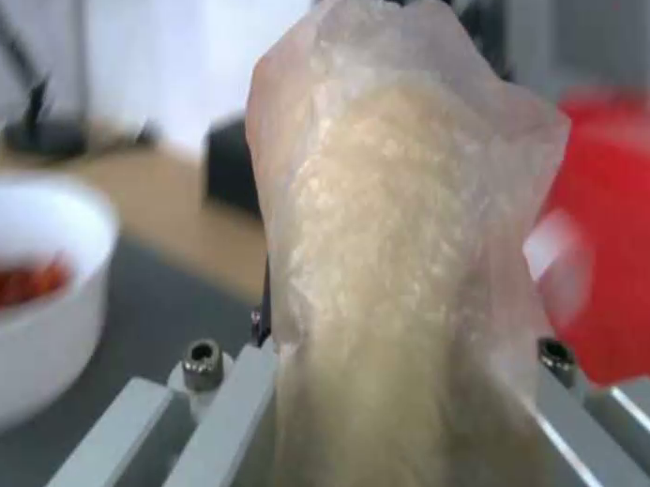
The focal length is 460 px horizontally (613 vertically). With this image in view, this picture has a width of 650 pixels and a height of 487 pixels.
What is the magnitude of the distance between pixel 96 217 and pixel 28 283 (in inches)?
3.43

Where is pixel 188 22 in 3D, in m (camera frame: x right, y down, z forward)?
(-0.257, -0.311, 0.841)

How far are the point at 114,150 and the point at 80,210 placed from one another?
1.334 feet

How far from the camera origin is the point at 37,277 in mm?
486

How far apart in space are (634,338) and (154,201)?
703 mm

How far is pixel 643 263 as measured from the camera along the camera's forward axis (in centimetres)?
16.1

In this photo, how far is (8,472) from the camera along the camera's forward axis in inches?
14.65

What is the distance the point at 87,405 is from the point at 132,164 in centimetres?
48.8

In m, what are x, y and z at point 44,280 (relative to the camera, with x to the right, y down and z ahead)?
(-0.306, 0.030, 0.486)

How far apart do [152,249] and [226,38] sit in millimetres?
343

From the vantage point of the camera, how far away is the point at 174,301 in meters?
0.56

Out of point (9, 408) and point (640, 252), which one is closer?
point (640, 252)

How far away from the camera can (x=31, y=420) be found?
409mm

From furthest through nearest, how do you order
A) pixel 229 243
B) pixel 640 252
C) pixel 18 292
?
pixel 229 243, pixel 18 292, pixel 640 252

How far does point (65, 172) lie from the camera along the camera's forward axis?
0.78 m

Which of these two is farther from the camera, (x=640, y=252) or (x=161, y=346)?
(x=161, y=346)

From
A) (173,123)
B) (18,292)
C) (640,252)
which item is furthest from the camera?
(173,123)

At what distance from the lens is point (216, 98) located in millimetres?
861

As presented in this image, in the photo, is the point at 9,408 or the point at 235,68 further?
the point at 235,68

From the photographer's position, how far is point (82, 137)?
0.84 metres

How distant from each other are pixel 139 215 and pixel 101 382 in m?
0.30

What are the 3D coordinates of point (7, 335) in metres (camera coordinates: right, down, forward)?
(-0.243, 0.053, 0.339)

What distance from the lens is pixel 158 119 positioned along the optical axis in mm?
932
